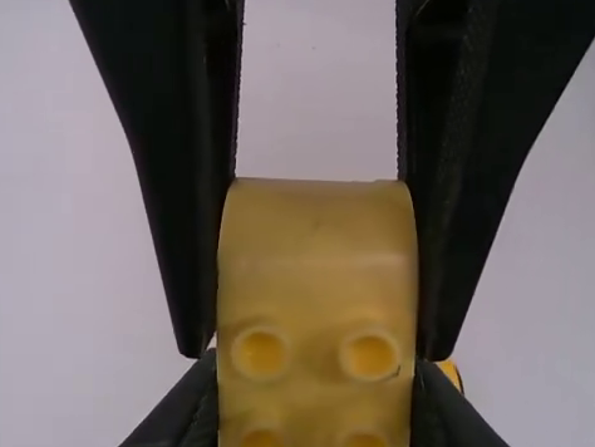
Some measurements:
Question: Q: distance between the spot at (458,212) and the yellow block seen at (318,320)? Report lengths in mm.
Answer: 28 millimeters

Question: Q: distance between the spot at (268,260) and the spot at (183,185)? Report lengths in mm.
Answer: 21 millimeters

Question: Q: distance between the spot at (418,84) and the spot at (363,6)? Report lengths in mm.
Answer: 383 millimeters

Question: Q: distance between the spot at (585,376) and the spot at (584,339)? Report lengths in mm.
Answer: 22 millimeters

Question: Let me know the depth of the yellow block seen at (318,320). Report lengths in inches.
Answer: 3.1 inches

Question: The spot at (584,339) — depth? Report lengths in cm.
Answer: 31.2 centimeters

